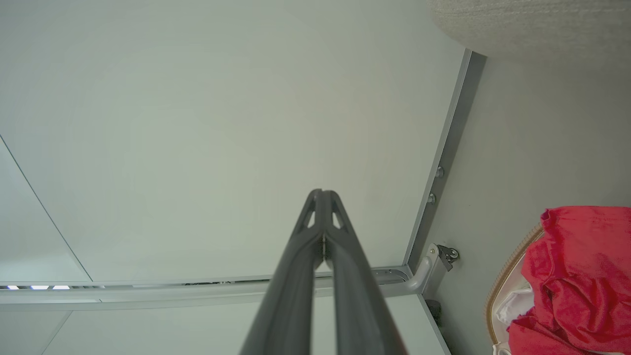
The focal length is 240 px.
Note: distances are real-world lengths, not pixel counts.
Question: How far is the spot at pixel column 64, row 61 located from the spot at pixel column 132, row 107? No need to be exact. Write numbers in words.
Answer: six inches

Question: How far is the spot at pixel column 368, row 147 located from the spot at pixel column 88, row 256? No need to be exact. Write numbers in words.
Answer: thirty-eight inches

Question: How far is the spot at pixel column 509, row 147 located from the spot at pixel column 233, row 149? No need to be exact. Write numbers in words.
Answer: twenty-seven inches

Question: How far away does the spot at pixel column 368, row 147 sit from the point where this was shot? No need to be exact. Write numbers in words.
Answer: twenty-seven inches

